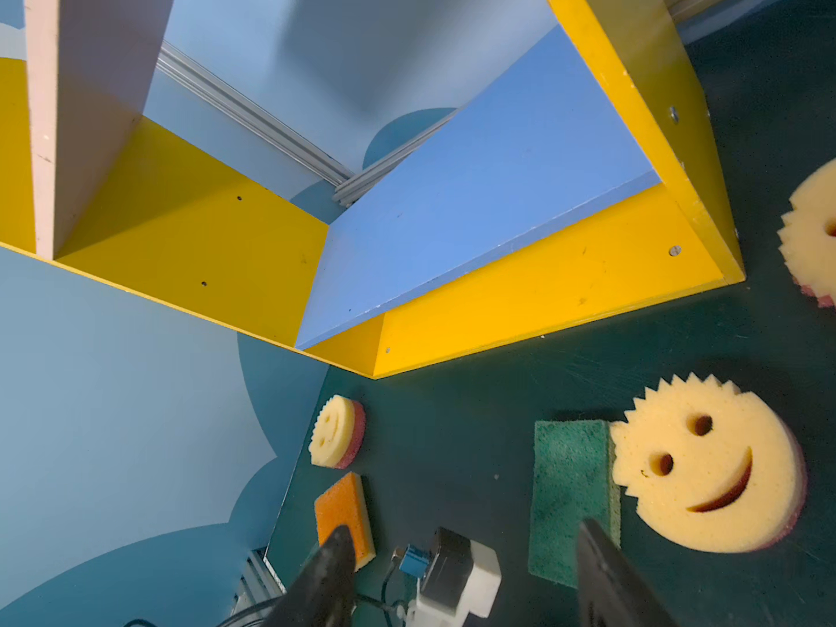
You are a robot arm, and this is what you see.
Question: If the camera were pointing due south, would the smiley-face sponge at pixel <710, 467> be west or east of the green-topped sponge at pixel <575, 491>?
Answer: West.

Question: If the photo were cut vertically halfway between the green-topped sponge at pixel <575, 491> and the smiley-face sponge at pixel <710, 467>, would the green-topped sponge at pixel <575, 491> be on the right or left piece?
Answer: Left.

